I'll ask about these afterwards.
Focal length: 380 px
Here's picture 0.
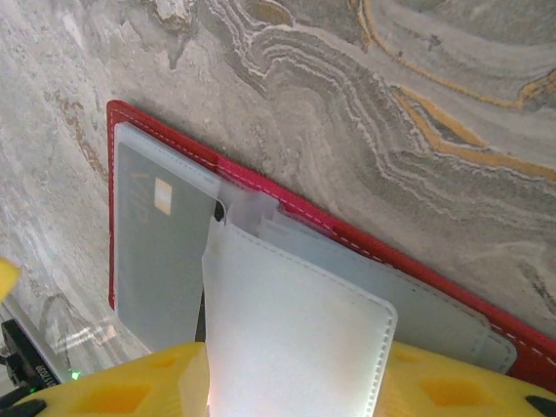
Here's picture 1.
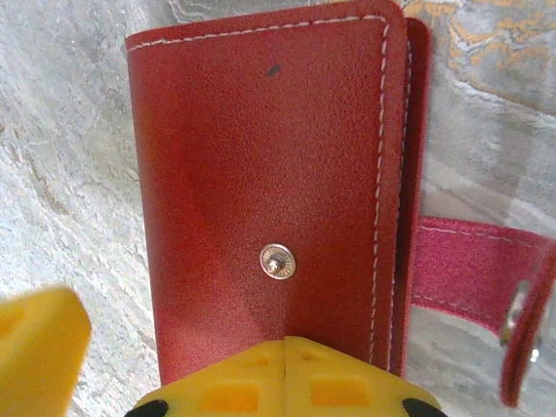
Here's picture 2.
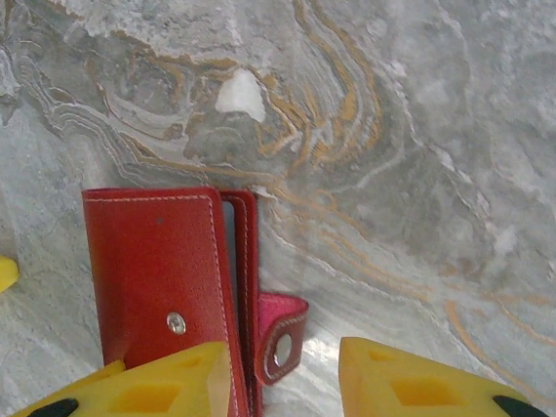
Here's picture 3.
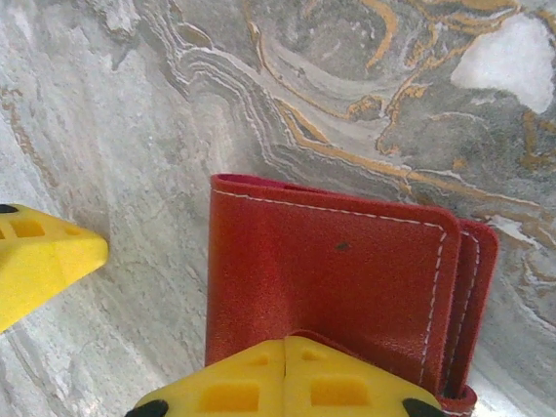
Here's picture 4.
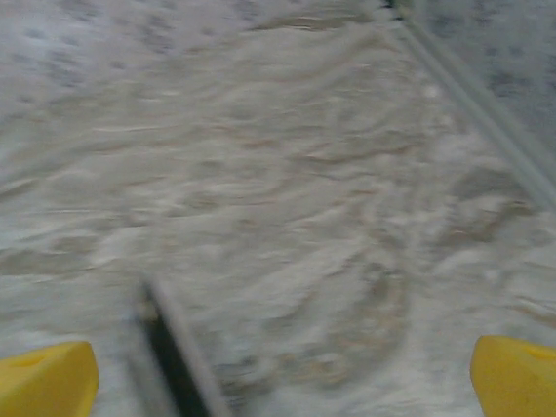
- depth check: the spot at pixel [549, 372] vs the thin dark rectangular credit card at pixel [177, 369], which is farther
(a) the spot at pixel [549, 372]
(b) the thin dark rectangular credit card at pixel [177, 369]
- b
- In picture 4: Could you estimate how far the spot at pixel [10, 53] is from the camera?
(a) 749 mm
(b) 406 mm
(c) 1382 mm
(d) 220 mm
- b
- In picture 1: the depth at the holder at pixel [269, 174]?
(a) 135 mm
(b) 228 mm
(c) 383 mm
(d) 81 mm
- d
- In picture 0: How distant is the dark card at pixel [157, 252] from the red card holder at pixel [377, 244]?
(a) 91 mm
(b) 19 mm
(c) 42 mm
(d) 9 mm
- a
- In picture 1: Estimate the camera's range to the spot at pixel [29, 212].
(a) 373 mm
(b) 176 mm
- b
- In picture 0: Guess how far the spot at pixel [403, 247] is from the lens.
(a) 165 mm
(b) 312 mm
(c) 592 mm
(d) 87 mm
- d
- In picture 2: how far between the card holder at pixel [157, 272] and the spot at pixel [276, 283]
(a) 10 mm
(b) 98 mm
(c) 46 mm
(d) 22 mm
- c
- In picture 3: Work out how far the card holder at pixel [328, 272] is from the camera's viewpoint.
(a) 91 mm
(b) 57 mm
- a
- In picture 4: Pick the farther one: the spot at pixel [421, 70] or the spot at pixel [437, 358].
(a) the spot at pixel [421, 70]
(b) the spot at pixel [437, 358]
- a
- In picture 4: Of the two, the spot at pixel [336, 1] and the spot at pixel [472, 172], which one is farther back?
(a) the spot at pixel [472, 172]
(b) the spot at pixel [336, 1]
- b
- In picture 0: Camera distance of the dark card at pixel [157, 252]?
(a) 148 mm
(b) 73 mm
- a
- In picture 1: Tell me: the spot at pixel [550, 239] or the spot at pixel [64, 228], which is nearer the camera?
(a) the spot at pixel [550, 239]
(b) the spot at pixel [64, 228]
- a
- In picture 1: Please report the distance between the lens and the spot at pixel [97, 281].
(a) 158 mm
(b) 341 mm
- a
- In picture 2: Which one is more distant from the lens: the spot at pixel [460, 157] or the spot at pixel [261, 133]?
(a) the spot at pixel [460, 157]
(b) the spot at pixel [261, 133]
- b
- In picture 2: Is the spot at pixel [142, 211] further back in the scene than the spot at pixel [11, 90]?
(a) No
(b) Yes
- a
